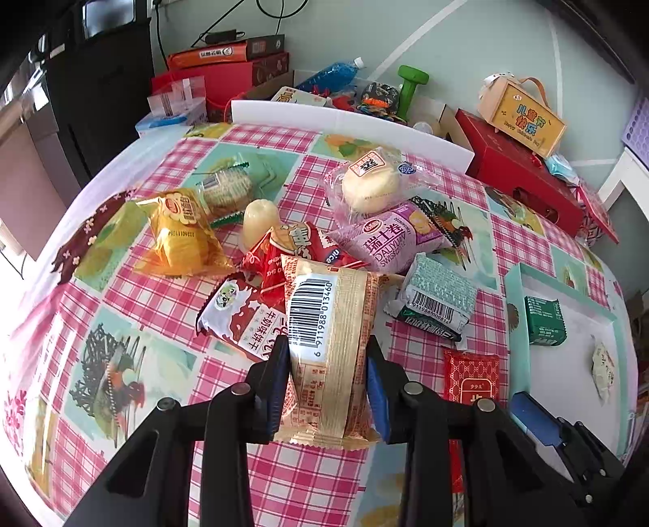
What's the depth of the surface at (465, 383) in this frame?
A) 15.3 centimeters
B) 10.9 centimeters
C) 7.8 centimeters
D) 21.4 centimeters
A)
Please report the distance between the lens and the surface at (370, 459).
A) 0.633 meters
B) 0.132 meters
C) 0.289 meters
B)
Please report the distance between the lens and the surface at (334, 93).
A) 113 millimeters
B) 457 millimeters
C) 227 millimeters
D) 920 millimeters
B)
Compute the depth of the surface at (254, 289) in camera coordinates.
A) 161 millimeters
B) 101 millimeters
A)
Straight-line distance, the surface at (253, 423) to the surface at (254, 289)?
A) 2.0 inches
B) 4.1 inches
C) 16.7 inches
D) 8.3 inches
B)
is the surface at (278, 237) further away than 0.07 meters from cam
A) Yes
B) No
A)
